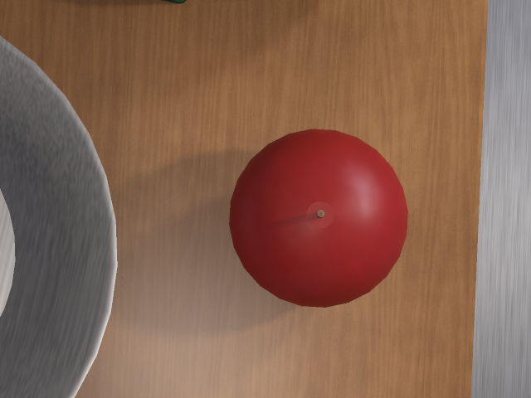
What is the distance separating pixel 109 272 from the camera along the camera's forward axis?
19.85 inches

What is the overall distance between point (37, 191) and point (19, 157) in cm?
1.5

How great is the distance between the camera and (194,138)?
53.0 cm

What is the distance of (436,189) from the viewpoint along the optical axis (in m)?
0.528

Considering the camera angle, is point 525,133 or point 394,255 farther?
point 525,133

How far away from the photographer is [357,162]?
474 millimetres

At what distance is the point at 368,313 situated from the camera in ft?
1.723

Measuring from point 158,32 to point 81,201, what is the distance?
0.077 m

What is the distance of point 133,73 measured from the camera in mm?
532

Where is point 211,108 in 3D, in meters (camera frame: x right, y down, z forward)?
(-0.022, -0.036, 0.531)

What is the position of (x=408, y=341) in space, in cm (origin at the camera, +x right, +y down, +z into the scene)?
(5.7, 5.6, 52.4)

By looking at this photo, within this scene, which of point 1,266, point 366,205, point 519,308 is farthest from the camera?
point 519,308

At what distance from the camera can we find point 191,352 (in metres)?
0.525

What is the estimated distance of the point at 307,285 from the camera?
0.474 m

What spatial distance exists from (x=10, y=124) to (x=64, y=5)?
55 millimetres

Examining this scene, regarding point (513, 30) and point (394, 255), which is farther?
point (513, 30)

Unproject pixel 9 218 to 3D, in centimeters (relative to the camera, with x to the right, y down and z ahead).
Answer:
(-10.2, 0.8, 52.6)

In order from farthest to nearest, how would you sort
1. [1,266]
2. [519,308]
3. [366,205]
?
1. [519,308]
2. [1,266]
3. [366,205]

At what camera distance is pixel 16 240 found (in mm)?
525

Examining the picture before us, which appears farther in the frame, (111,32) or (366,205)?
(111,32)

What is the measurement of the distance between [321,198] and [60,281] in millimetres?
115

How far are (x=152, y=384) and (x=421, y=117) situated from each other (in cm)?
15.1

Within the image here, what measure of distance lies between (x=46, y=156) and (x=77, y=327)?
0.223 ft
